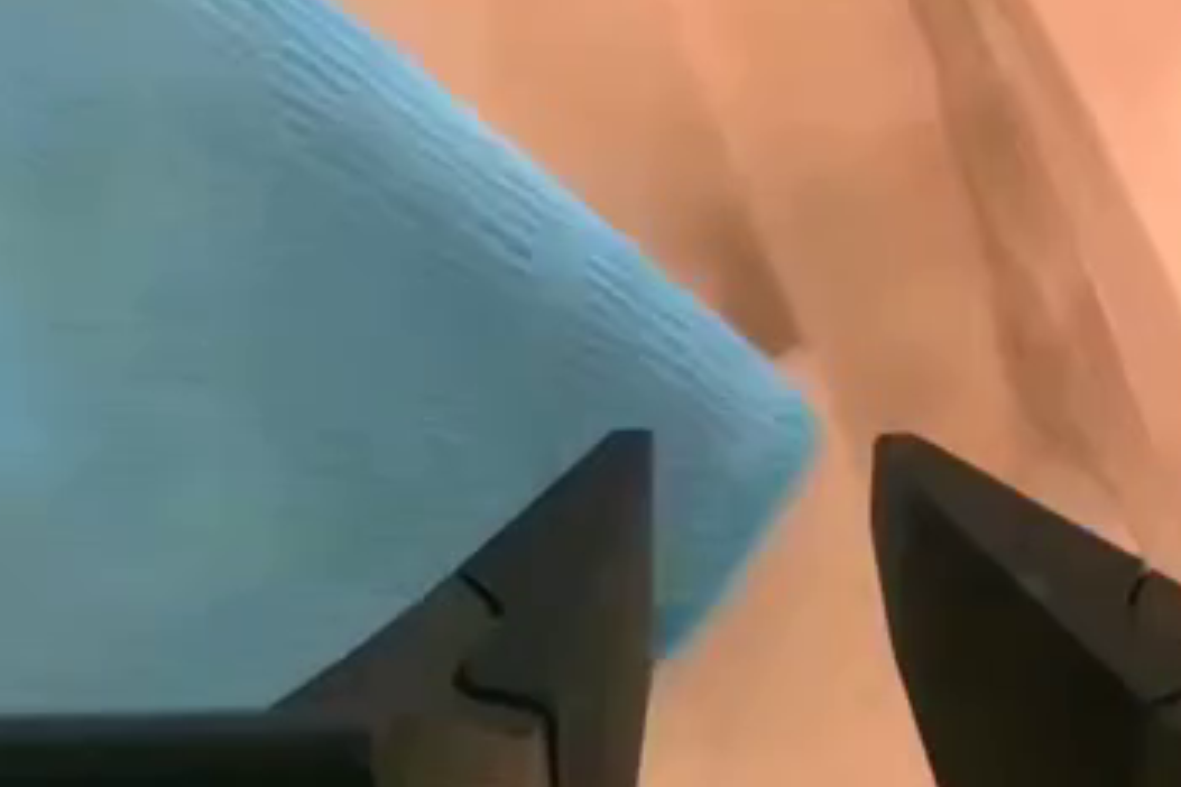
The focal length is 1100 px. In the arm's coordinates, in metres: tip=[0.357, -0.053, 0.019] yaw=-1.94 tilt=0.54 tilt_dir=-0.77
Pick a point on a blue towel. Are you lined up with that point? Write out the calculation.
Blue towel: pixel (129, 331)
Going straight down, the gripper lands at: (736, 477)
Gap right in the picture ≈ -0.069 m
Gap up in the picture ≈ 0.016 m
Picture right, in the arm's axes = (cos(yaw), sin(yaw)) = (cos(-1.94), sin(-1.94)) = (-0.361, -0.933)
Picture up, in the arm's axes = (-sin(yaw), cos(yaw)) = (0.933, -0.361)
Move = gap right × picture right + gap up × picture up = -0.069 × (-0.361, -0.933) + 0.016 × (0.933, -0.361) = (0.040, 0.059) m
New position = tip + move = (0.357, -0.053) + (0.040, 0.059) = (0.397, 0.006) m
Distance to move = √(0.040² + 0.059²) = 0.071 m
Lined up (within 0.02 m)? 0.071 ≥ 0.02, so no
